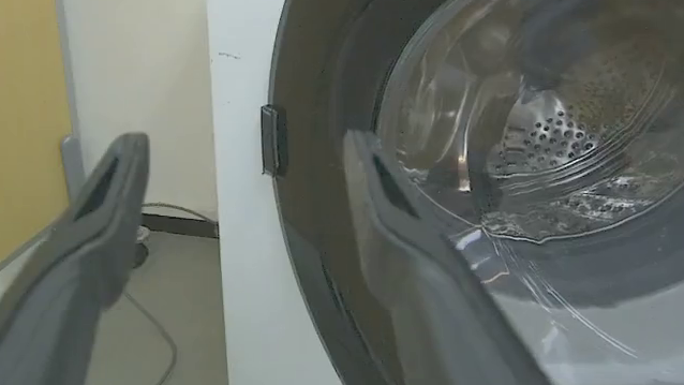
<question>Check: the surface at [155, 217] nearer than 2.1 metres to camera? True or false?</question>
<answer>true</answer>
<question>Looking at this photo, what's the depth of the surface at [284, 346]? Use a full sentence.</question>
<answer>In this image, the depth of the surface at [284, 346] is roughly 58.3 centimetres.</answer>
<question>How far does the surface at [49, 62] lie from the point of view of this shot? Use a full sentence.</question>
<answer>The surface at [49, 62] lies at roughly 98.7 centimetres from the camera.</answer>
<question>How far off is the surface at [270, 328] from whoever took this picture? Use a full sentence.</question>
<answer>The distance from the camera to the surface at [270, 328] is 57.4 centimetres.</answer>
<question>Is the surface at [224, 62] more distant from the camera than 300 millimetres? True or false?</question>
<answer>true</answer>
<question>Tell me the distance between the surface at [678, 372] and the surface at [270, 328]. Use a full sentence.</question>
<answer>The estimated distance from the surface at [270, 328] to the surface at [678, 372] is 37.5 centimetres.</answer>
